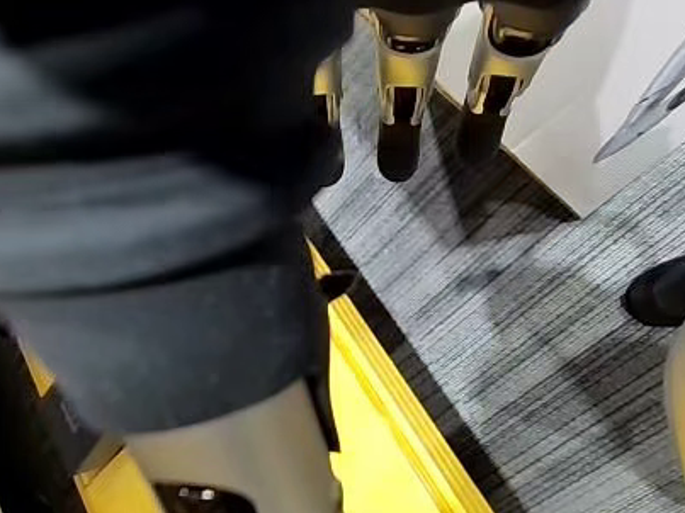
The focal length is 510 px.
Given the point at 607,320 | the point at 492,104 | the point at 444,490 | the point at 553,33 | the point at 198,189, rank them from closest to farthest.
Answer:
the point at 198,189 → the point at 553,33 → the point at 492,104 → the point at 444,490 → the point at 607,320

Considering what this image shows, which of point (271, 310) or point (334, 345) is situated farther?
point (334, 345)

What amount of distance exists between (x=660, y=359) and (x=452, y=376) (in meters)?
0.214

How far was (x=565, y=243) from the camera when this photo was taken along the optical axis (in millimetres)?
525

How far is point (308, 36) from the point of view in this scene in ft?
0.178

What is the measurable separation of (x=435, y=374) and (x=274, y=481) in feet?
1.808

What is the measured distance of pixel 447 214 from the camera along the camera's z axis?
0.588 m

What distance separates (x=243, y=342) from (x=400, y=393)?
42.0 centimetres

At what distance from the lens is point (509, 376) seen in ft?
1.835

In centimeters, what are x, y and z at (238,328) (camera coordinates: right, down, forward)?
(-1.3, 0.9, 6.4)

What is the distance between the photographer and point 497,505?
0.572 m

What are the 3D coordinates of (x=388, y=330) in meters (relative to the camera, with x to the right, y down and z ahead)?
(0.056, 0.092, 0.633)

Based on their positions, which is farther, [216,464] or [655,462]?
[655,462]

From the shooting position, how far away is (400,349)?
62.5 centimetres

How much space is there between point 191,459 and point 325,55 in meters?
0.056

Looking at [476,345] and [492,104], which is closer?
[492,104]

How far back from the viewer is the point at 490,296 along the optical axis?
566 millimetres

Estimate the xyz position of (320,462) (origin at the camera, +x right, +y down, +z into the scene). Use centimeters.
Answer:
(-0.4, 3.3, 8.2)

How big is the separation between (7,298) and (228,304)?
0.97 inches

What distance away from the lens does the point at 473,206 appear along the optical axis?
1.883 feet

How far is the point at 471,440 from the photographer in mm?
584

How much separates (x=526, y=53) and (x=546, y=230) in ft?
1.471

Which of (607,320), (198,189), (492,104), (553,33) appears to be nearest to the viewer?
(198,189)
